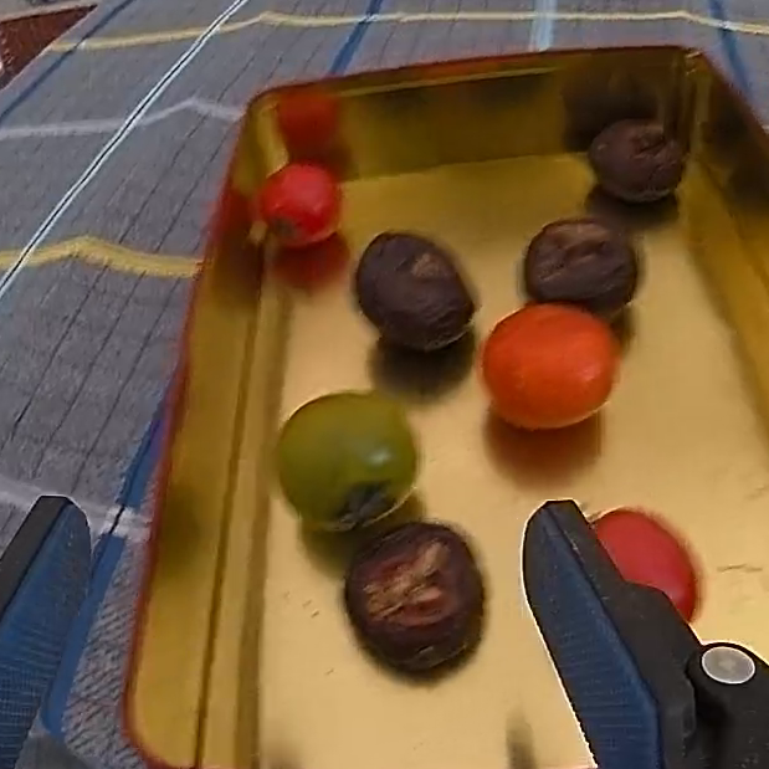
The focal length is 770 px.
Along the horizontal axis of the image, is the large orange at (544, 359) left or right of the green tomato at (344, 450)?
right
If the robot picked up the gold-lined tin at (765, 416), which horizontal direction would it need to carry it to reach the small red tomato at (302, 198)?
left
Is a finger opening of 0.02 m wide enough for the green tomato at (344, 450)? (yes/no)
no
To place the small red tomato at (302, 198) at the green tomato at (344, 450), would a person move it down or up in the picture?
down
